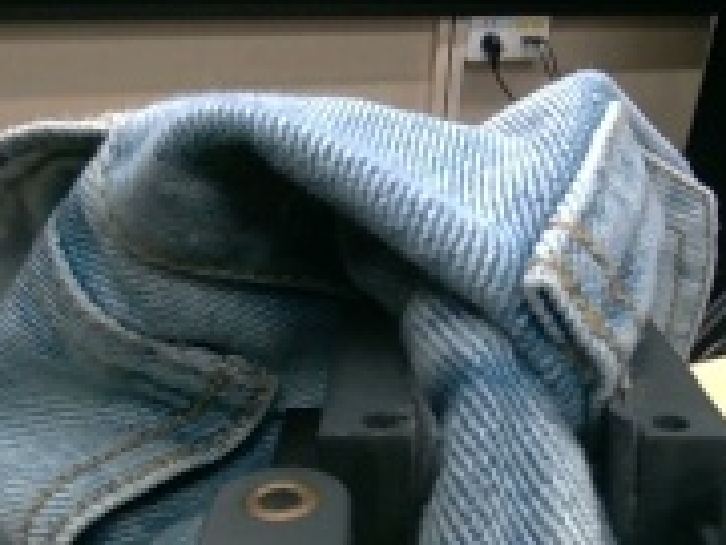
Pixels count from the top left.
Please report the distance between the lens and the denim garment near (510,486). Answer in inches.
3.0 in
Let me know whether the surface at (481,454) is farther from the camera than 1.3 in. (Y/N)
Y
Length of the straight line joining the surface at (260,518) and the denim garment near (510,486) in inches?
0.9 in
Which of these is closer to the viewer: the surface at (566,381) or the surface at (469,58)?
the surface at (566,381)
